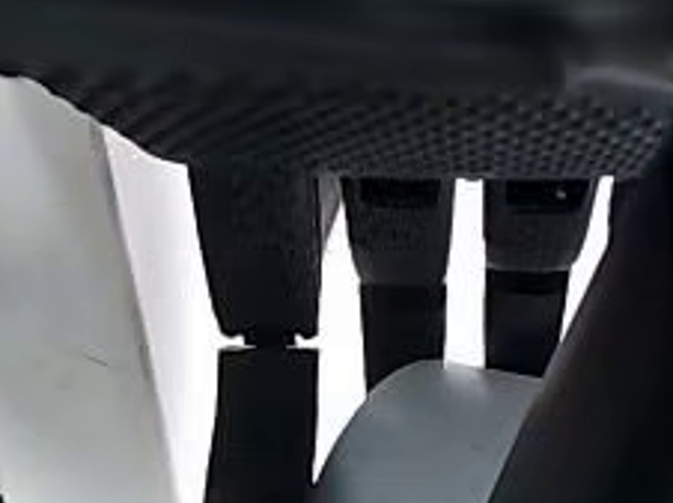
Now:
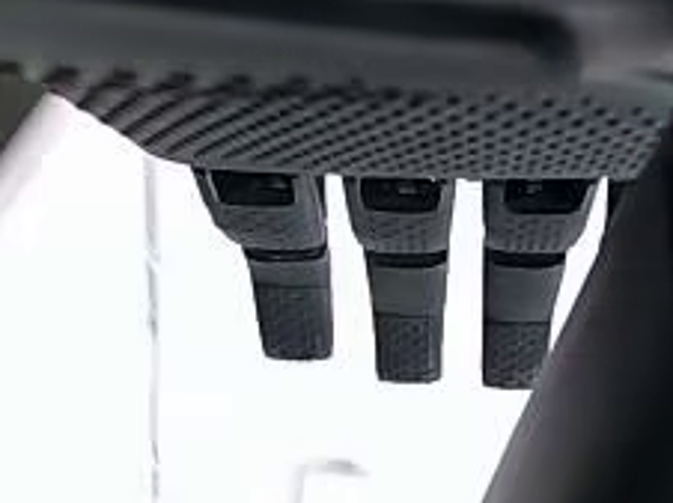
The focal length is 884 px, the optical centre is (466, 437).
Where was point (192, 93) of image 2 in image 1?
on the gripper
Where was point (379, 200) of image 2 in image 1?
on the gripper
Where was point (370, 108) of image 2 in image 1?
on the gripper
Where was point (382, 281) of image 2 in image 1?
on the gripper
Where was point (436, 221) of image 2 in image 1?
on the gripper
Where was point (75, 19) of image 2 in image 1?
on the gripper
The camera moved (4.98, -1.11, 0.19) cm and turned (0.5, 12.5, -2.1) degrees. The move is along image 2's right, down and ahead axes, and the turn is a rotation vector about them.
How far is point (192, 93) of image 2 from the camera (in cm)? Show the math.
In image 1: it moves with the camera, so can't triangulate
Depth by eye ≈ 8.1 cm
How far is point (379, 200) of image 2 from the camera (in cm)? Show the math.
In image 1: it moves with the camera, so can't triangulate
Depth by eye ≈ 13.3 cm
